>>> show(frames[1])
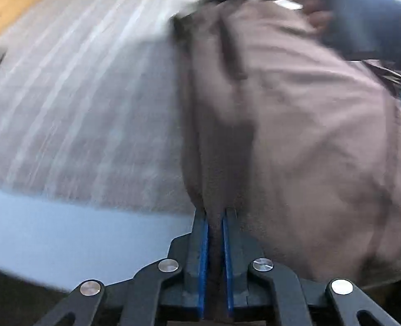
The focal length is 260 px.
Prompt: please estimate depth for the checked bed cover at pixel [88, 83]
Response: approx. 10.7 inches

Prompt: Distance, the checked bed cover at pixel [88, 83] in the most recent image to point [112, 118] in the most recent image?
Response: approx. 2.7 inches

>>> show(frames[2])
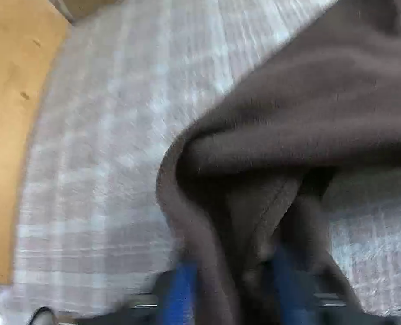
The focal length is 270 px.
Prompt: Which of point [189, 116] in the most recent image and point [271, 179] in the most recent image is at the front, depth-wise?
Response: point [271, 179] in the most recent image

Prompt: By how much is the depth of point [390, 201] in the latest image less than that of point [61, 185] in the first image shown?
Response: 3.2 inches

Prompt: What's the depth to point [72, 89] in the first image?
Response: approx. 10.3 inches

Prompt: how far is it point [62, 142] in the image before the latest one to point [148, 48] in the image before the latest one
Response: approx. 7.1 inches

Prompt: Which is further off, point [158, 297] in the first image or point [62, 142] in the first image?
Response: point [62, 142] in the first image

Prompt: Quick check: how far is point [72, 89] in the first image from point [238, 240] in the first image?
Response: approx. 10.3 inches

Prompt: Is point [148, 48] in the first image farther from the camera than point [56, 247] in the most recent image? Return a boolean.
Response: true

